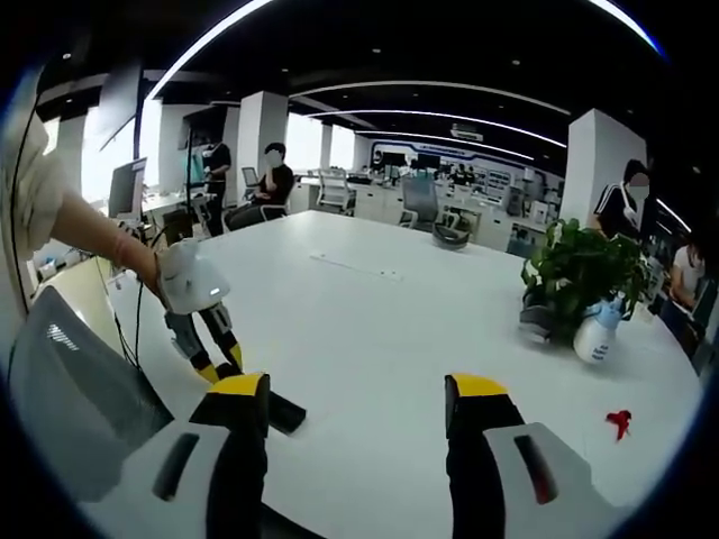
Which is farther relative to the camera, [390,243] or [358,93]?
[358,93]

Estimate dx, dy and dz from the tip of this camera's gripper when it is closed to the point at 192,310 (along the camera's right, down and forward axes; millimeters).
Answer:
(-180, -13, 70)

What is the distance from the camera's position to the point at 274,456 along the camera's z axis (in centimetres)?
19.7

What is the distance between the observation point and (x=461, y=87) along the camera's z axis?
247.5cm

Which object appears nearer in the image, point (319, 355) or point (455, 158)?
point (319, 355)

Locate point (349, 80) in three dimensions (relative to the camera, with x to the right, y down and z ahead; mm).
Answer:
(-128, -3035, 2903)

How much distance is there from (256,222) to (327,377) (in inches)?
84.97

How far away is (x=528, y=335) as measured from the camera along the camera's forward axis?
0.430m

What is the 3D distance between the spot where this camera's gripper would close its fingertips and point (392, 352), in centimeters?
28.0

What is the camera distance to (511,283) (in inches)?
26.76

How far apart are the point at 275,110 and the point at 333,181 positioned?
2.040 m

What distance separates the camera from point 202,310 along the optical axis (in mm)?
263

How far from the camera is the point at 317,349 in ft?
1.242

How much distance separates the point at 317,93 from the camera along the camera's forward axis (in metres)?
3.626

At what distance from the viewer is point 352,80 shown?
289.8 cm

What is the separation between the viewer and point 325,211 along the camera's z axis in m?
3.162

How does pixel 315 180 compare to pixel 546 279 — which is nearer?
pixel 546 279

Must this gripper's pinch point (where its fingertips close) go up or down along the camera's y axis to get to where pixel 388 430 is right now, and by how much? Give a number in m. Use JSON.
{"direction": "down", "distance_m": 0.150}

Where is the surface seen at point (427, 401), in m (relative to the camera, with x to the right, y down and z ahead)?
(0.100, 0.190, 0.293)

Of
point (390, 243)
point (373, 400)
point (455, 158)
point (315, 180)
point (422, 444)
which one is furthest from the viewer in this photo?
point (455, 158)

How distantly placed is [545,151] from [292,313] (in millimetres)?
6065

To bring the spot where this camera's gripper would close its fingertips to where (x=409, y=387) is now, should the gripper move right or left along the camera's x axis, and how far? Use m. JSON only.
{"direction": "right", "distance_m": 0.065}

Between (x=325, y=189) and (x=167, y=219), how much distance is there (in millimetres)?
2061

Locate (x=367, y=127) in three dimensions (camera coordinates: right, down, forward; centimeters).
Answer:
(23.7, -340.0, 493.8)

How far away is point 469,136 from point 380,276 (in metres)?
5.285

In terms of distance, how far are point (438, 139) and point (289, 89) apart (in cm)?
345.1

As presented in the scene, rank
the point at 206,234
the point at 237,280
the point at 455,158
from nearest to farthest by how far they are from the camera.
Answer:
1. the point at 237,280
2. the point at 206,234
3. the point at 455,158
